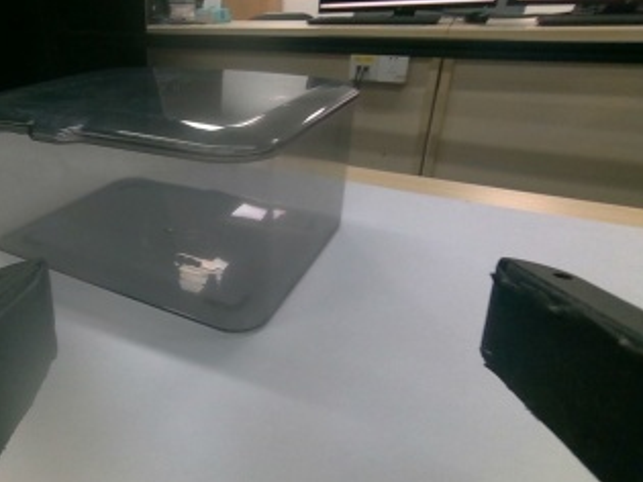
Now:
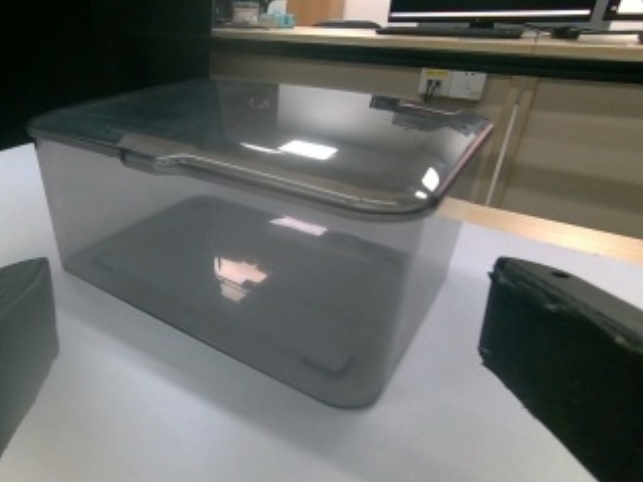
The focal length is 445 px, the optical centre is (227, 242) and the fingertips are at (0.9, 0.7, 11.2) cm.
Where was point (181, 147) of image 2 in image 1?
[81, 120]
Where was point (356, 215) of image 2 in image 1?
[220, 160]
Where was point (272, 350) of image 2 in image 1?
[182, 295]
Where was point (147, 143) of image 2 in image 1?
[52, 119]
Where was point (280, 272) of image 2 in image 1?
[193, 233]
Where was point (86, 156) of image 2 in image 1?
[2, 137]
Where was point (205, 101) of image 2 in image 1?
[114, 83]
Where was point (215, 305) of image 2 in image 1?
[137, 266]
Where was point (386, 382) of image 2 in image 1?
[276, 309]
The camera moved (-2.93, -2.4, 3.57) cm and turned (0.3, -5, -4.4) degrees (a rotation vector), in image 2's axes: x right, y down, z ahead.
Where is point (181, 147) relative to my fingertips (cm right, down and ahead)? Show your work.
In image 1: (81, 120)
Lens distortion: small
Corrected for the turn = (81, 120) rotated by (-0.3, 5, 4.4) degrees = (132, 116)
Shift in x = 132 − 181 = -49 px
Pixels from centre = 132 − 227 = -95 px
Depth = (focal length × move right − pixels from centre × move ahead) ÷ shift = (445 × (-2.93) − (-95) × 3.57) ÷ (-49) = (-1303.85 − (-339.15)) ÷ (-49) = -964.7 ÷ (-49) = 19.7 cm
Right of the camera = (x − centre x) × depth ÷ focal length = (181 − 227) × 19.7 ÷ 445 = -2.0 cm
Down from the camera = (y − centre y) × depth ÷ focal length = (147 − 242) × 19.7 ÷ 445 = -4.2 cm
Offset = (right, down, depth) − fingertips = (-2.0, -4.2, 19.7) − (0.9, 0.7, 11.2) = (-2.9, -4.9, 8.5) cm
Is that point where the fingertips would close? no
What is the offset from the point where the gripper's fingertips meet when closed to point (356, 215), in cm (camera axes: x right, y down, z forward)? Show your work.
In image 1: (220, 160)
Lens distortion: small
Corrected for the turn = (220, 160) rotated by (-0.3, 5, 4.4) degrees = (265, 163)
Shift in x = 265 − 356 = -91 px
Pixels from centre = 265 − 227 = 38 px
Depth = (focal length × move right − pixels from centre × move ahead) ÷ shift = (445 × (-2.93) − 38 × 3.57) ÷ (-91) = (-1303.85 − 135.66) ÷ (-91) = -1439.51 ÷ (-91) = 15.8 cm
Right of the camera = (x − centre x) × depth ÷ focal length = (356 − 227) × 15.8 ÷ 445 = 4.6 cm
Down from the camera = (y − centre y) × depth ÷ focal length = (215 − 242) × 15.8 ÷ 445 = -1.0 cm
Offset = (right, down, depth) − fingertips = (4.6, -1.0, 15.8) − (0.9, 0.7, 11.2) = (3.7, -1.7, 4.6) cm
Is that point where the fingertips would close? no
